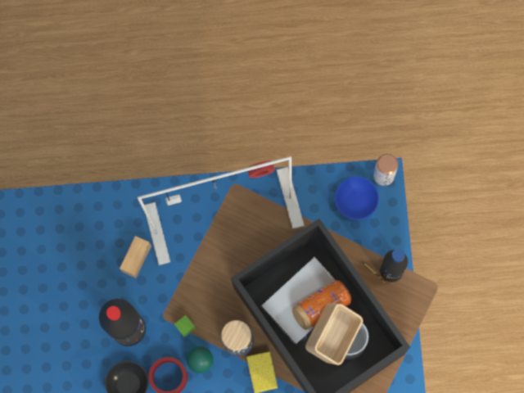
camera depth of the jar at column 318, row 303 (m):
3.41
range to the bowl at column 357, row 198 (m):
3.60
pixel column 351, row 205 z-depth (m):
3.60
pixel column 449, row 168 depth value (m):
4.34
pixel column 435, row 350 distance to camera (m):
4.23
